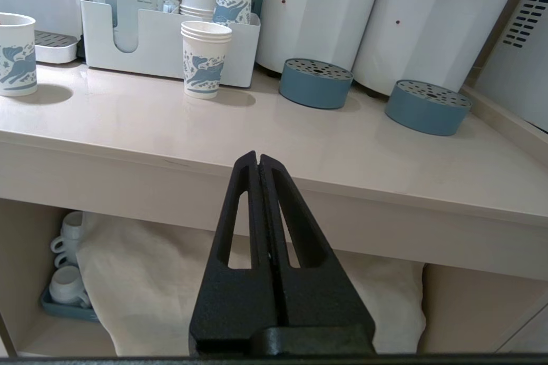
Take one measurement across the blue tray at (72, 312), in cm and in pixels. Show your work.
Actual size ≈ 11.3 cm
Endpoints: (41, 297), (90, 321)
Size in the image = sqrt((90 - 41)^2 + (321 - 297)^2) = 55 px
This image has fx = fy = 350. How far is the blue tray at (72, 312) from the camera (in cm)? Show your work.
Depth = focal length * actual size / size in the image = 350 * 11.3 / 55 = 71.9 cm
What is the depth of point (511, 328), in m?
0.518
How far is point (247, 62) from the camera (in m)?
0.566
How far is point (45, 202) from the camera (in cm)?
43.6
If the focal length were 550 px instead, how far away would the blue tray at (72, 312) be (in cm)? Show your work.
Depth = focal length * actual size / size in the image = 550 * 11.3 / 55 = 113.0 cm
